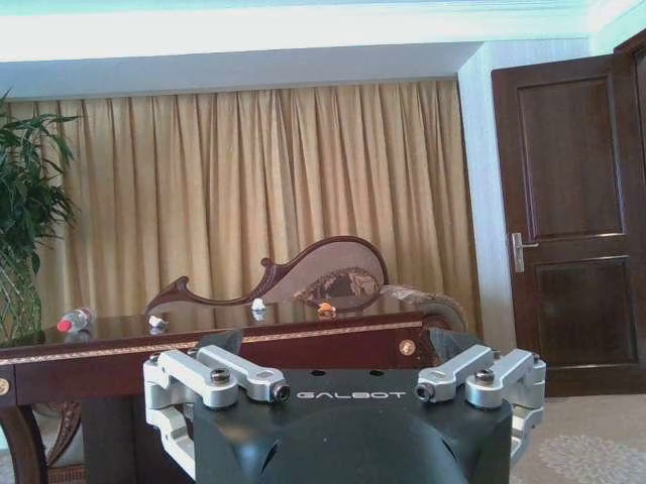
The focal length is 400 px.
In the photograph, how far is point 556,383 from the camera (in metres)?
2.329

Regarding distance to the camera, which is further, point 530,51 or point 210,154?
point 210,154

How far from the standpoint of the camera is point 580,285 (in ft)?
7.619

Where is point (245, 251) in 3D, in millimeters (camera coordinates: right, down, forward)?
(-589, 57, 3190)

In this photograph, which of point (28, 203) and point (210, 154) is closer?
point (28, 203)

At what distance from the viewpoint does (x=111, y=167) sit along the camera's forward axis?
10.184 ft

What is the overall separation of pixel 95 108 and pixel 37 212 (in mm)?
1121

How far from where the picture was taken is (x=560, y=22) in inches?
101.10

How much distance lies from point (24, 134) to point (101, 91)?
595mm

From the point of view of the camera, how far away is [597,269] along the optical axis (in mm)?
2310

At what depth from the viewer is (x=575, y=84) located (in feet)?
7.668

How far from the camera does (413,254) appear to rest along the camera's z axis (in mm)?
3311

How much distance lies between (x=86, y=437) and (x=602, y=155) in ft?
9.601

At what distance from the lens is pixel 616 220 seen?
2297 mm

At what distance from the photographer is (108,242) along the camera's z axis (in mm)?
3086

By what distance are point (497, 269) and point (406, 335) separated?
1.791m

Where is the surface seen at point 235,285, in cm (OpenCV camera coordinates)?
(-66.2, 33.0, 315.0)

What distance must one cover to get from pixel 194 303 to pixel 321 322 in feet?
5.683

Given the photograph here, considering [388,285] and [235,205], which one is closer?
[388,285]

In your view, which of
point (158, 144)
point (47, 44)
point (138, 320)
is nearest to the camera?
point (138, 320)

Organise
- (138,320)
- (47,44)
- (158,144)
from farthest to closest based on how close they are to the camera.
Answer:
1. (158,144)
2. (47,44)
3. (138,320)

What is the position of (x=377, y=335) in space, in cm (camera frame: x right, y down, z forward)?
(15.8, 24.7, 107.5)

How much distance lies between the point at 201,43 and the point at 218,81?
483mm
